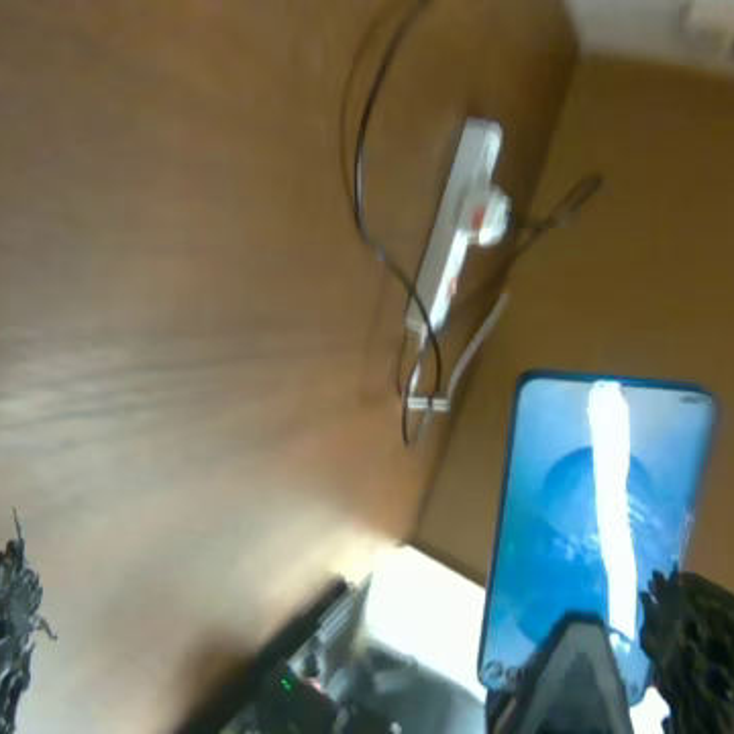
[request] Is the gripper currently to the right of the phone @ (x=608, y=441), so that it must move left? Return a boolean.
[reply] false
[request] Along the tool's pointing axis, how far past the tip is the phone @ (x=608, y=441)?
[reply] around 6.2 in
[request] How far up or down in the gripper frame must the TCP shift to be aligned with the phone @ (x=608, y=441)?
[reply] down 2.8 in
